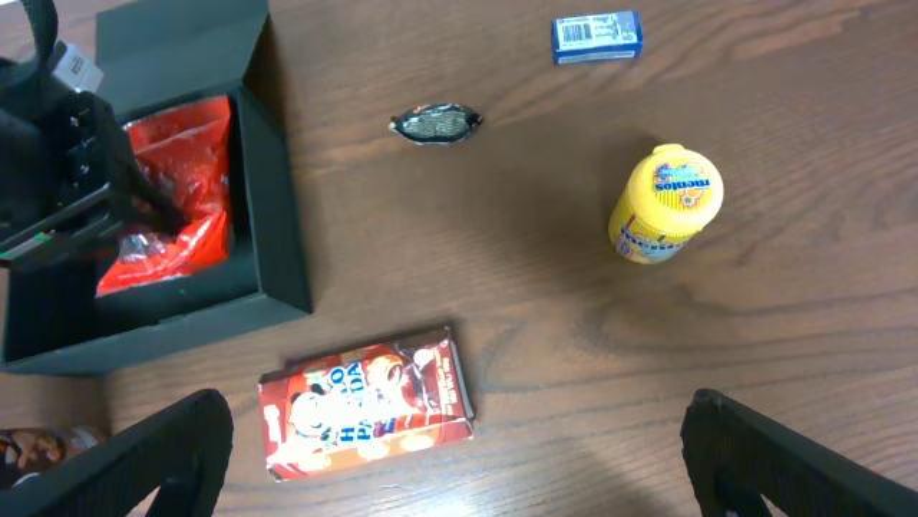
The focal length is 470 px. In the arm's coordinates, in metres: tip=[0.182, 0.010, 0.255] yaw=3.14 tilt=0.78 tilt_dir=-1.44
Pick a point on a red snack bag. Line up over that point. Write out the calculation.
Red snack bag: pixel (367, 404)
Where the gripper would land: (502, 423)
Gap right in the picture ≈ -0.089 m
Gap up in the picture ≈ 0.012 m
Picture right, in the arm's axes = (cos(yaw), sin(yaw)) = (cos(3.14), sin(3.14)) = (-1.000, 0.002)
Picture up, in the arm's axes = (-sin(yaw), cos(yaw)) = (-0.002, -1.000)
Move = gap right * picture right + gap up * picture up = -0.089 * (-1.000, 0.002) + 0.012 * (-0.002, -1.000) = (0.089, -0.012) m
Target = tip + move = (0.182, 0.010) + (0.089, -0.012) = (0.271, -0.002) m
Distance to move = sqrt(0.089^2 + (-0.012)^2) = 0.090 m
Lined up before the move (within 0.02 m)? 0.090 >= 0.02, so no
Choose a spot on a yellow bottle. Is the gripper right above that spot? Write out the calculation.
Yellow bottle: pixel (670, 200)
Where the gripper would land: (502, 423)
Gap right in the picture ≈ 0.111 m
Gap up in the picture ≈ 0.130 m
Picture right, in the arm's axes = (cos(yaw), sin(yaw)) = (cos(3.14), sin(3.14)) = (-1.000, 0.002)
Picture up, in the arm's axes = (-sin(yaw), cos(yaw)) = (-0.002, -1.000)
Move = gap right * picture right + gap up * picture up = 0.111 * (-1.000, 0.002) + 0.130 * (-0.002, -1.000) = (-0.111, -0.130) m
Target = tip + move = (0.182, 0.010) + (-0.111, -0.130) = (0.071, -0.120) m
Distance to move = sqrt((-0.111)^2 + (-0.130)^2) = 0.171 m
Lined up (within 0.02 m)? 0.171 >= 0.02, so no
